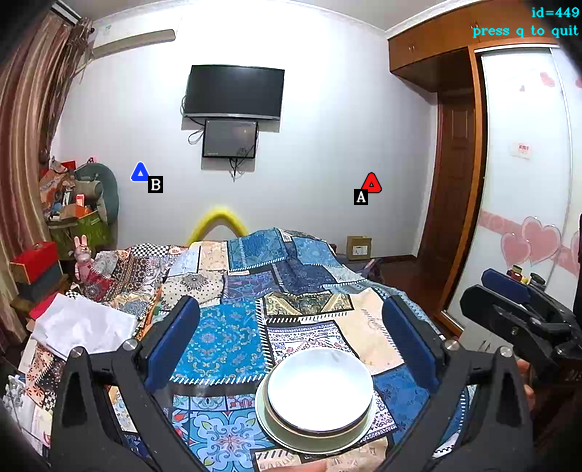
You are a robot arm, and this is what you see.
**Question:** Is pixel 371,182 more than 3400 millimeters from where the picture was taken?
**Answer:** nope

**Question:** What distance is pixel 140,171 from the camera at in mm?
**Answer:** It's about 1410 millimeters away.

